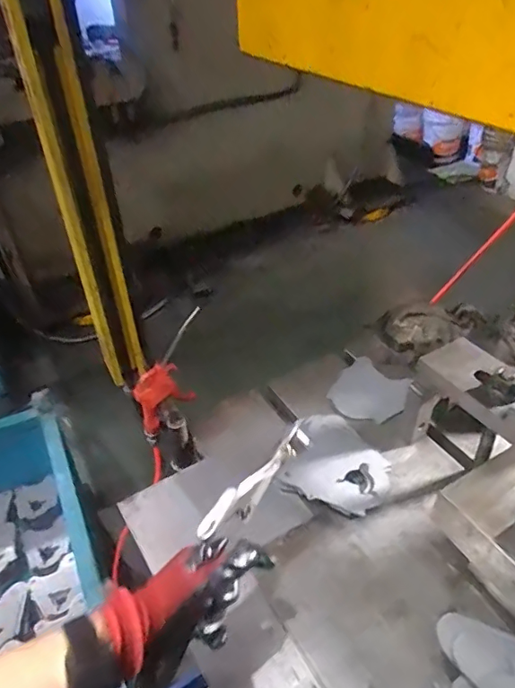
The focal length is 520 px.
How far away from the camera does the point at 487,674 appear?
1.477 ft

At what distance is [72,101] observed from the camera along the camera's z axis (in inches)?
22.84

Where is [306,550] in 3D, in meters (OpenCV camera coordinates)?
(0.057, 0.242, 0.605)

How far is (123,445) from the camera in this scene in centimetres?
199.1

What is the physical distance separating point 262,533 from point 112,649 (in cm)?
24.0

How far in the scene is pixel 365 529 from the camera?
624mm

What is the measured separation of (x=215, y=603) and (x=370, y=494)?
0.274 m

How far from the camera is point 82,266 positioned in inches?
27.87

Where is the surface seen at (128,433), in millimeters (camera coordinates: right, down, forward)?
(-496, 344, 1985)

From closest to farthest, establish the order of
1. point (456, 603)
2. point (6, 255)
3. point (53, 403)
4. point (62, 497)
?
point (456, 603) < point (62, 497) < point (53, 403) < point (6, 255)

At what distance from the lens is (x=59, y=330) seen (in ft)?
8.447

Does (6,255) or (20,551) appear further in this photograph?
(6,255)

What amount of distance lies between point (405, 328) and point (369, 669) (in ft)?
1.748

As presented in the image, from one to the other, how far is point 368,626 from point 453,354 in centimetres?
34.4

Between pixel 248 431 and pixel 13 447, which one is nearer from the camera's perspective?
pixel 248 431

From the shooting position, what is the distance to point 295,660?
514 mm

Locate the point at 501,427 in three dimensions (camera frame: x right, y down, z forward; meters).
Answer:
(0.269, 0.091, 0.567)

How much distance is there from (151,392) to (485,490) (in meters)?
0.453

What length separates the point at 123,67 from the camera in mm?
2494

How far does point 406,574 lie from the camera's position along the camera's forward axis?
57.7cm

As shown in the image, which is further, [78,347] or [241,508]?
[78,347]

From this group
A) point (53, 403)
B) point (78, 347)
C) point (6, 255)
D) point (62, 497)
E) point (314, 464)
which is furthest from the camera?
point (78, 347)

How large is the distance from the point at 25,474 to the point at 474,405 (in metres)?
1.393
